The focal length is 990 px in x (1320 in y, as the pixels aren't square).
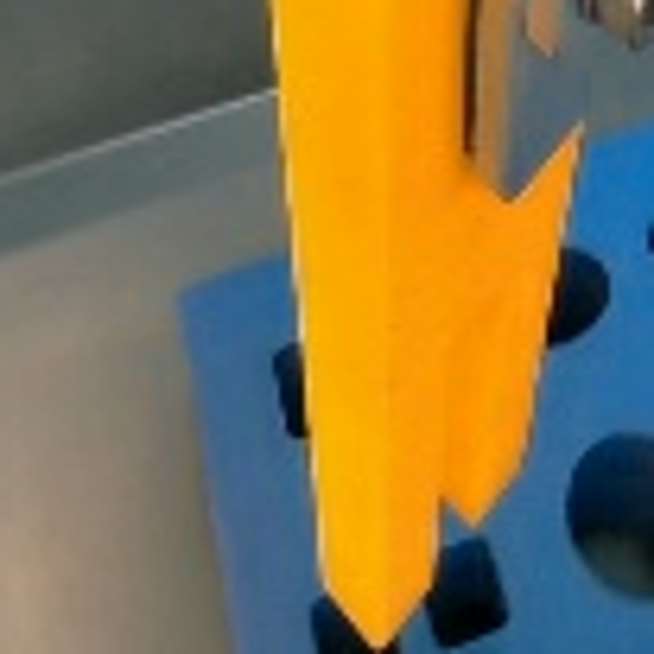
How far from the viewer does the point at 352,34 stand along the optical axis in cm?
12.0

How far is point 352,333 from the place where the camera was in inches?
6.37

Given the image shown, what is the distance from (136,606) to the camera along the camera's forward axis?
13.72 inches

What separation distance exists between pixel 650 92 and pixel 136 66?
22.9 centimetres

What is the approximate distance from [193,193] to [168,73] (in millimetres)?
45

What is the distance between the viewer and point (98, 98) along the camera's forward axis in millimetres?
444

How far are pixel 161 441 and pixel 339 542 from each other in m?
0.176

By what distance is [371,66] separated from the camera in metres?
0.121

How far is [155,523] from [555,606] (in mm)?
150

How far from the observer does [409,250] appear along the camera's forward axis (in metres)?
0.146

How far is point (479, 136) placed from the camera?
137 millimetres

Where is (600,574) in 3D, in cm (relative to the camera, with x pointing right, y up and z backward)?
(9.2, -6.2, -32.8)

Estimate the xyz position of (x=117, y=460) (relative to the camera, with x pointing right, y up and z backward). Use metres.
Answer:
(-0.077, -0.037, -0.376)

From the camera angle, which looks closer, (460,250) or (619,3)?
(619,3)

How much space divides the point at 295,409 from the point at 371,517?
15.6 cm

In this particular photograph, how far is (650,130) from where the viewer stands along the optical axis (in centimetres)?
35.5

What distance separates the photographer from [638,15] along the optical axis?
0.113 m

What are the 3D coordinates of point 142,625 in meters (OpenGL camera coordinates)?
(-0.062, -0.076, -0.346)

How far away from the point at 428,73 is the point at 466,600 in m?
0.208
